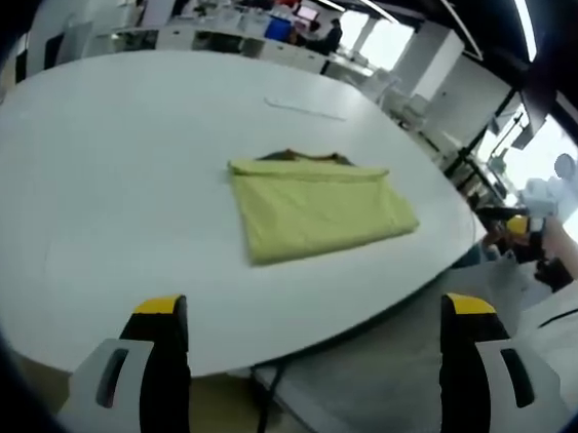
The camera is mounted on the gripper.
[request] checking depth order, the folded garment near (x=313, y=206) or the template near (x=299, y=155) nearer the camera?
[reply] the folded garment
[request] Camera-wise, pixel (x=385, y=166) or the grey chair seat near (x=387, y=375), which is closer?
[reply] the grey chair seat near (x=387, y=375)
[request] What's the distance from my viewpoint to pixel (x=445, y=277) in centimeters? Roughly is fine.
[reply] roughly 36cm
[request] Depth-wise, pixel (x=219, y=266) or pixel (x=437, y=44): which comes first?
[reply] pixel (x=219, y=266)
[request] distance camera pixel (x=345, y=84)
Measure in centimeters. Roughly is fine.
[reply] roughly 118cm
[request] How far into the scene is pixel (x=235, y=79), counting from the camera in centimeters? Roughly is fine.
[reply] roughly 63cm
